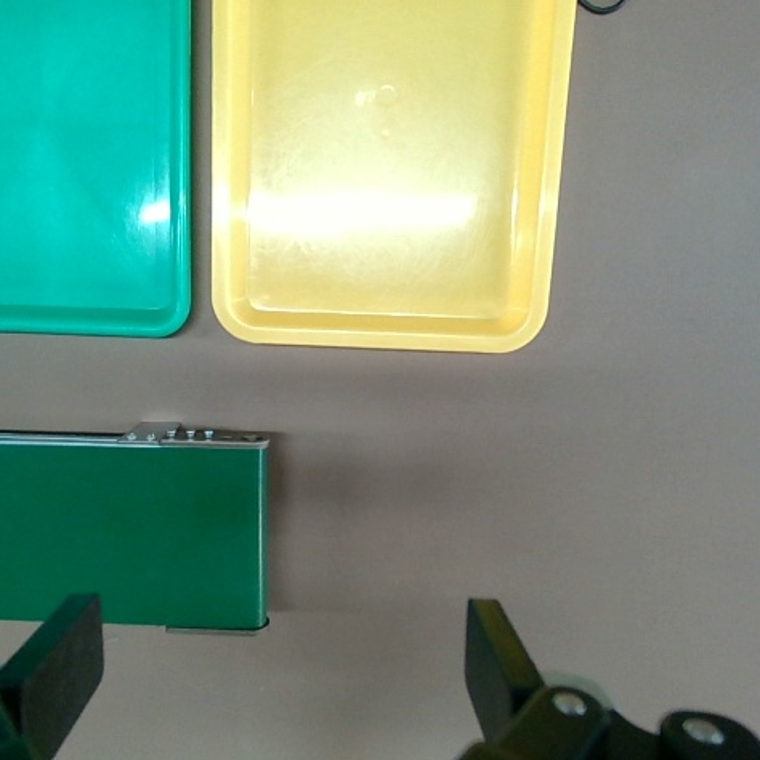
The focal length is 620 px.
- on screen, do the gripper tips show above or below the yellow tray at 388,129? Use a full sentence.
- The gripper tips appear below the yellow tray at 388,129 in the image.
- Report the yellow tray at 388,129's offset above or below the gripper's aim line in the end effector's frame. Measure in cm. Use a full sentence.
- The up/down move of the end effector in its own frame that lines it up with the yellow tray at 388,129 is 22.5 centimeters up.
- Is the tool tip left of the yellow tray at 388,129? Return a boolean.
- True
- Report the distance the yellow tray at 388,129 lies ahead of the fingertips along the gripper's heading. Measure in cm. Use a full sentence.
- To be level with the yellow tray at 388,129, the gripper must still advance 35.5 centimeters.
